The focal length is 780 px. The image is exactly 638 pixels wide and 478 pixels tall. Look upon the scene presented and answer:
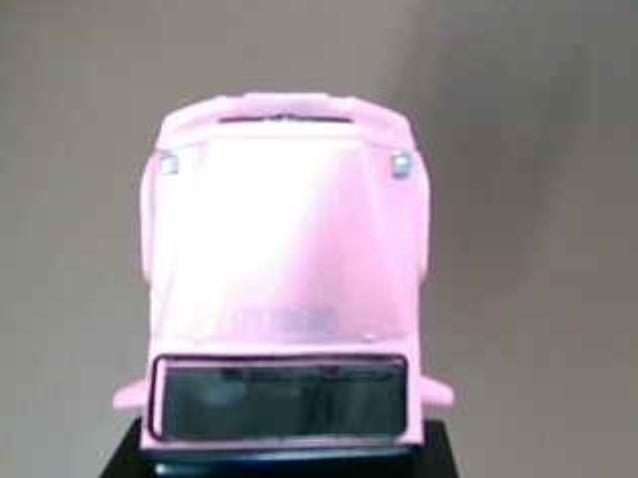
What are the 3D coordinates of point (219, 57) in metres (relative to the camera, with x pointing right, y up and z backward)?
(-0.049, 0.090, -0.382)

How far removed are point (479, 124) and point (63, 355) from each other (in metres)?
0.232

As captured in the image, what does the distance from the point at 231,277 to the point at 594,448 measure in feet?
0.981

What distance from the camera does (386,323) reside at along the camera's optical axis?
0.442 ft

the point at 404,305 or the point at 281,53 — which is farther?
the point at 281,53

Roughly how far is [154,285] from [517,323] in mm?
273

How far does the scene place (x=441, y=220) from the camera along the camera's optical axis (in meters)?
0.379

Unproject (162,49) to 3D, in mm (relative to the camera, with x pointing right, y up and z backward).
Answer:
(-77, 94, -384)

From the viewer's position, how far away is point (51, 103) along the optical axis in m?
0.387

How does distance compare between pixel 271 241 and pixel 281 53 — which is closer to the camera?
pixel 271 241

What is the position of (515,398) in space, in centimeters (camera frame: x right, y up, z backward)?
(9.5, -7.6, -37.8)

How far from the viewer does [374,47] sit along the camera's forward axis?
0.379 meters

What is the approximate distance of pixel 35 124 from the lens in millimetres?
387

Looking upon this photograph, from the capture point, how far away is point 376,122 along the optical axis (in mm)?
137

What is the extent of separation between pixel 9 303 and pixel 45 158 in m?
0.073

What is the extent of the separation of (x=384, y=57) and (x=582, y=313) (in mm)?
157

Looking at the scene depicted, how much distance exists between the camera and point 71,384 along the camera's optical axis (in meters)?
0.388

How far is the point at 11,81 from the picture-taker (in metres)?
0.387

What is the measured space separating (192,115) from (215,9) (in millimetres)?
261

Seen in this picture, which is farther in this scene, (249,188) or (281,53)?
(281,53)

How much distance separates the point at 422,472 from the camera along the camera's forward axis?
5.36 inches
